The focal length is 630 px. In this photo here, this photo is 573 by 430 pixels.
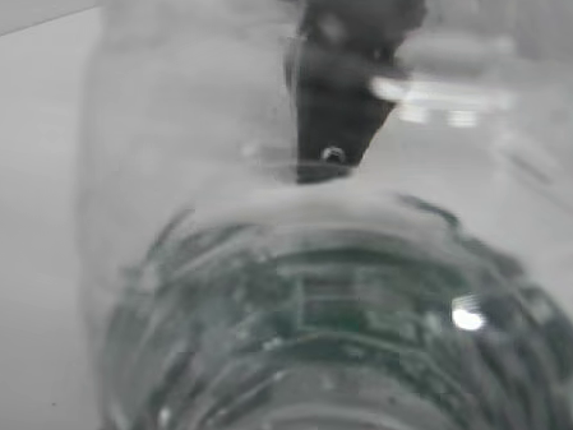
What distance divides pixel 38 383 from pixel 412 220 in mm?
173

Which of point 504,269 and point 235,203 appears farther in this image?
point 235,203

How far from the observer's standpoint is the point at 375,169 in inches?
13.58

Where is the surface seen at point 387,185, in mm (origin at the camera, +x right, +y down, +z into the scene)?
(53, -15, 328)

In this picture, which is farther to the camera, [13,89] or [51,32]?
[51,32]

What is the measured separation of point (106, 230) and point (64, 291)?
0.155 ft

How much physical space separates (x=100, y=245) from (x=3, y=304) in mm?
49

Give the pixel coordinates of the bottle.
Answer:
(356, 328)

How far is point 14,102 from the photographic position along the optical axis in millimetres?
394

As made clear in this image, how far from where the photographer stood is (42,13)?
0.557 meters

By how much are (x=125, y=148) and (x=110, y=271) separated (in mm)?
115

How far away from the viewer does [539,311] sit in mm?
235

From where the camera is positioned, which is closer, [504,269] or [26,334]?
[26,334]

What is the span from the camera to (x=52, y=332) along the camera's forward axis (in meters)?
0.212

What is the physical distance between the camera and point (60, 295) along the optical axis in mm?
231

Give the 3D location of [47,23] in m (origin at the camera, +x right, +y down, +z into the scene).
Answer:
(-0.204, -0.164, 0.557)

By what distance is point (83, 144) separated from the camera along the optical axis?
0.348 m

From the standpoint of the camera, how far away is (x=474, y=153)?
37.4cm
